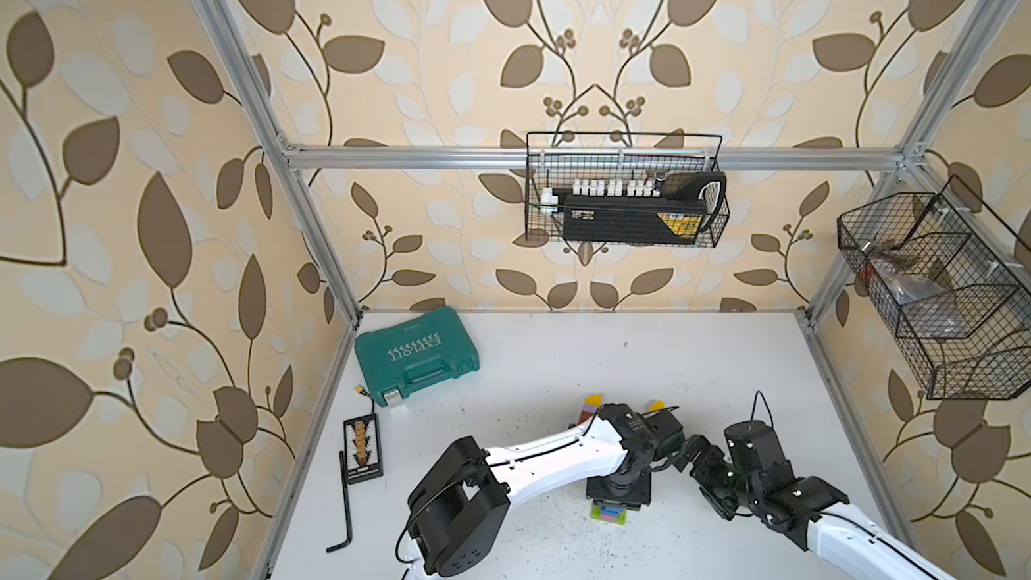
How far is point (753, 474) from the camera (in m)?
0.66
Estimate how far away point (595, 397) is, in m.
1.05
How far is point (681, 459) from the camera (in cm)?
76.8
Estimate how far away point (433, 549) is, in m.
0.50
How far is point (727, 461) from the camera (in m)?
0.77
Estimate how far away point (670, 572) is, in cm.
84.4
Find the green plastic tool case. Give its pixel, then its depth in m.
(402, 361), 1.073 m
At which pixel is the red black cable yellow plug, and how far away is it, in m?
(373, 411), 1.034 m
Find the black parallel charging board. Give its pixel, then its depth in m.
(366, 449), 0.971 m
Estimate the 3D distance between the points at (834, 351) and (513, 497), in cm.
103.3
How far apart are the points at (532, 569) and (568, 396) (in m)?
0.37
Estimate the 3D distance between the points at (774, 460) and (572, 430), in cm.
28.2
